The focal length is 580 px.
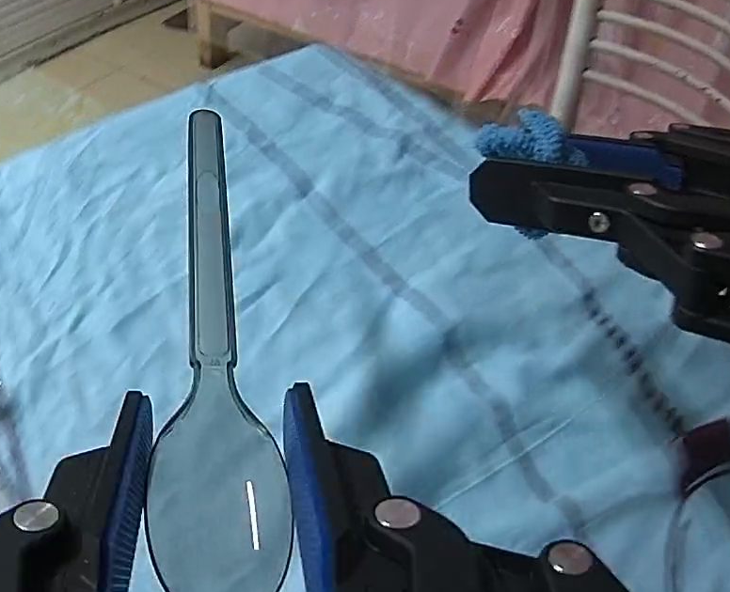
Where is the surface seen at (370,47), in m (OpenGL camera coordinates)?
(0.037, 0.625, -1.379)

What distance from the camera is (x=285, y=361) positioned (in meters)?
0.213

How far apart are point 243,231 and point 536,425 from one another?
150 mm

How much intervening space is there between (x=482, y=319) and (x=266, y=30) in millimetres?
1642

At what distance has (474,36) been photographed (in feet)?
3.998

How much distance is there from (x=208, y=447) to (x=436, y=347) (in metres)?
0.124

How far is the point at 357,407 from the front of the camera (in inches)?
8.01

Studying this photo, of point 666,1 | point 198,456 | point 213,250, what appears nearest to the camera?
point 198,456

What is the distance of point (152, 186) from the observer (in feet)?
0.859

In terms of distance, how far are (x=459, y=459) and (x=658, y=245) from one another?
0.106 meters

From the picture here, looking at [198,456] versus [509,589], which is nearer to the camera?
[509,589]

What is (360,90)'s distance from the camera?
0.341 m

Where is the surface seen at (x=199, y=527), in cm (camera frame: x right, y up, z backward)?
(-3.2, -4.8, -10.8)

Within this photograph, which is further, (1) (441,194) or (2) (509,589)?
(1) (441,194)

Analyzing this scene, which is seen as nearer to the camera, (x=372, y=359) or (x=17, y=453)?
(x=17, y=453)

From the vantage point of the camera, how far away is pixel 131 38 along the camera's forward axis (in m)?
1.860

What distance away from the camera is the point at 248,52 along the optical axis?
1.710m

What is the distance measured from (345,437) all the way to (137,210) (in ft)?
0.473

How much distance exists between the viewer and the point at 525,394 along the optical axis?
0.217m

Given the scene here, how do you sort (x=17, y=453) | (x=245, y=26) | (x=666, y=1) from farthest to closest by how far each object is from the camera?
(x=245, y=26), (x=666, y=1), (x=17, y=453)

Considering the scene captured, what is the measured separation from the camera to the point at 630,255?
0.133 metres

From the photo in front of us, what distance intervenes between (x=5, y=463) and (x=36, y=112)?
1.740 meters

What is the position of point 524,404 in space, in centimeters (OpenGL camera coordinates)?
(6.2, -4.1, -21.4)
